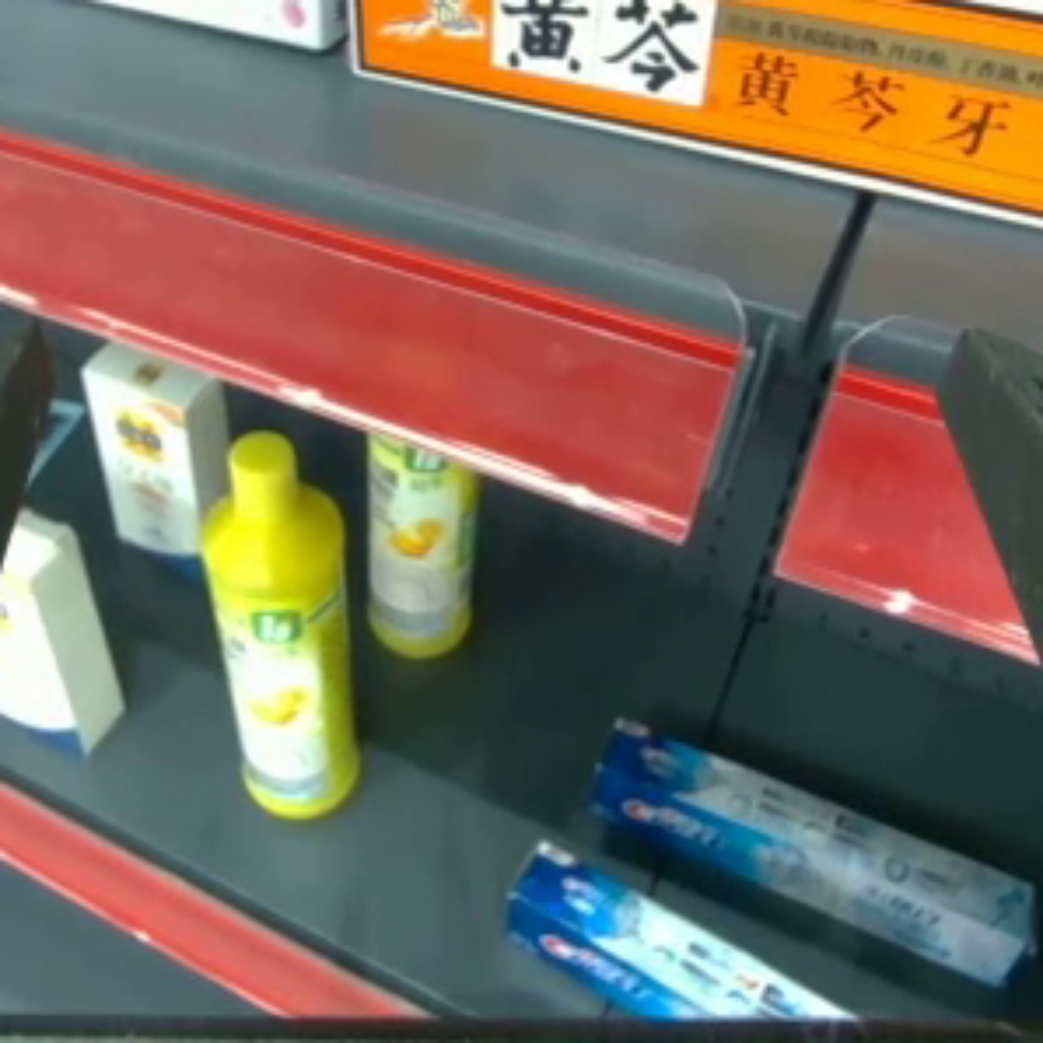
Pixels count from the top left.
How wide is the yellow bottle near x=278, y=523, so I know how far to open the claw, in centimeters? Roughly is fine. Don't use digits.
Six centimetres
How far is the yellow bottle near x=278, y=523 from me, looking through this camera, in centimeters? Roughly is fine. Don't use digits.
Forty-six centimetres
